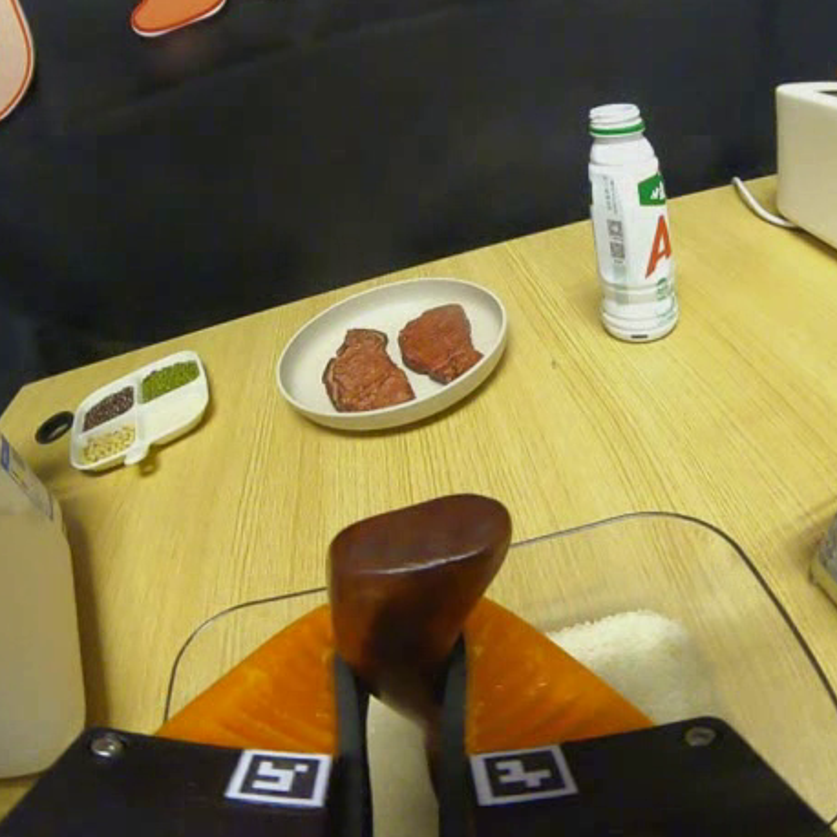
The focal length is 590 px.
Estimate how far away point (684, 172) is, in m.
0.669
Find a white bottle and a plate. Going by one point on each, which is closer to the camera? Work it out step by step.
White bottle: pixel (629, 185), depth ≈ 35.0 cm
Plate: pixel (377, 309), depth ≈ 55.2 cm
Compare the depths: 35.0 < 55.2
Closer to the camera: white bottle
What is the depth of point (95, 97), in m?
0.574
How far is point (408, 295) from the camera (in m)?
0.555
